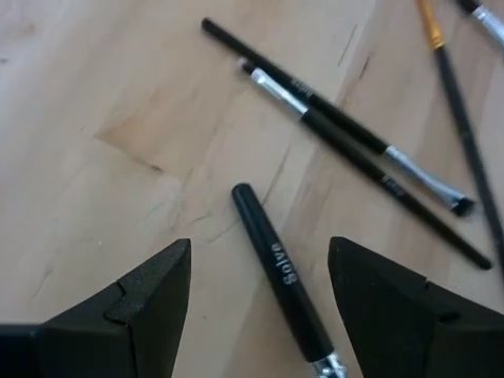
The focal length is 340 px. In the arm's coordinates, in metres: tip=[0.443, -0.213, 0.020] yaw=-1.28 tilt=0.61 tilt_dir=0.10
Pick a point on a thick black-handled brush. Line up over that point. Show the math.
Thick black-handled brush: pixel (282, 275)
Spot straight below the gripper: (245, 257)
Gap right in the image ≈ 0.013 m
Gap up in the image ≈ -0.007 m
Image right, in the arm's axes = (cos(yaw), sin(yaw)) = (cos(-1.28), sin(-1.28)) = (0.287, -0.958)
Image up, in the arm's axes = (-sin(yaw), cos(yaw)) = (0.958, 0.287)
Move = gap right * image right + gap up * image up = 0.013 * (0.287, -0.958) + (-0.007) * (0.958, 0.287) = (-0.003, -0.014) m
Goal = tip + move = (0.443, -0.213) + (-0.003, -0.014) = (0.440, -0.227) m
Distance to move = sqrt((-0.003)^2 + (-0.014)^2) = 0.014 m
Lined up already (within 0.02 m)? 0.014 < 0.02, so yes
